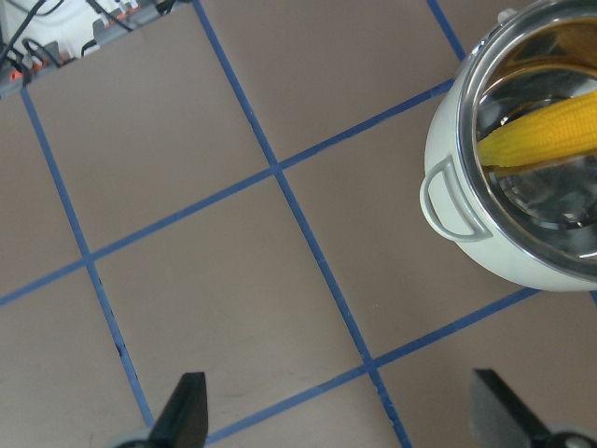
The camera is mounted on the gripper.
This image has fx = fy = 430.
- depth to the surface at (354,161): 0.478 m.
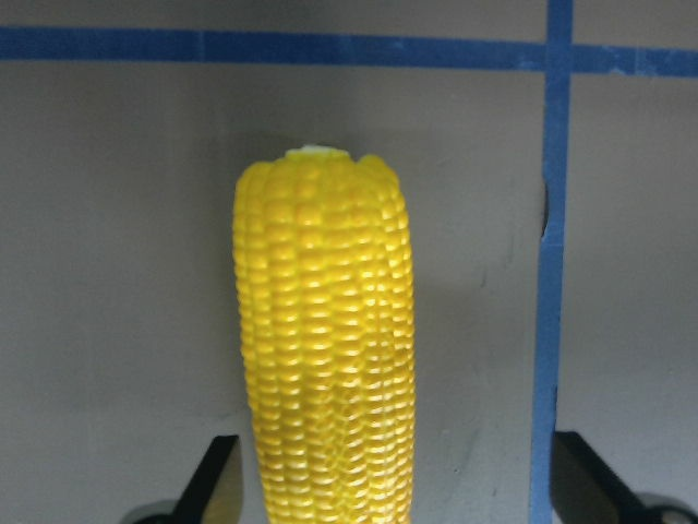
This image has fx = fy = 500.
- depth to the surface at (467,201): 0.178 m.
